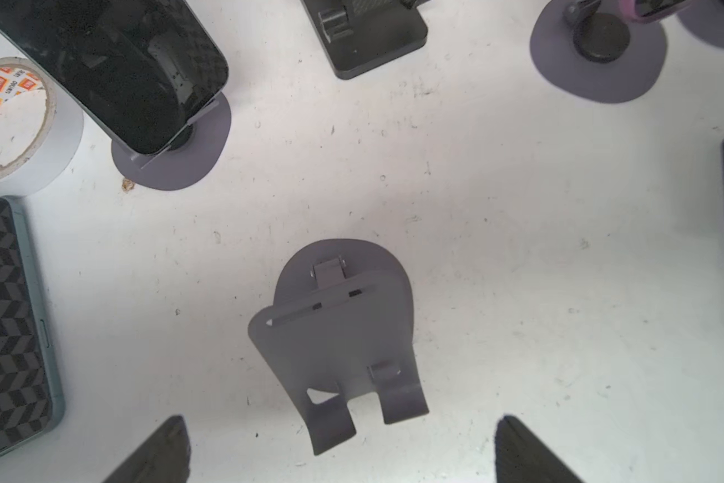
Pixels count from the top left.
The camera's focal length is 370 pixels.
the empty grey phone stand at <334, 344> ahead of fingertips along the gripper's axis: 5.2 cm
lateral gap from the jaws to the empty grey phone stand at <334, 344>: 0.3 cm right
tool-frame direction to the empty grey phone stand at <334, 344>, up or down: down
